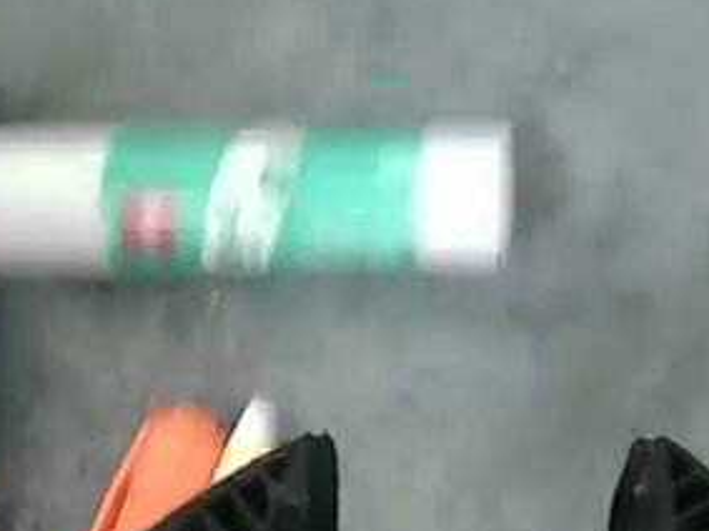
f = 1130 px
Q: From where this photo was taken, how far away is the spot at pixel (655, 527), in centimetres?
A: 11 cm.
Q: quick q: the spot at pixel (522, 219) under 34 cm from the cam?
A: Yes.
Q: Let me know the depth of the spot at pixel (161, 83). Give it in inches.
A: 8 in.
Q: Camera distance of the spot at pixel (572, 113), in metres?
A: 0.18 m.
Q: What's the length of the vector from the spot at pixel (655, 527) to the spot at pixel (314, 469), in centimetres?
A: 4 cm.
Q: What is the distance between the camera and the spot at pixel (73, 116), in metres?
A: 0.20 m.
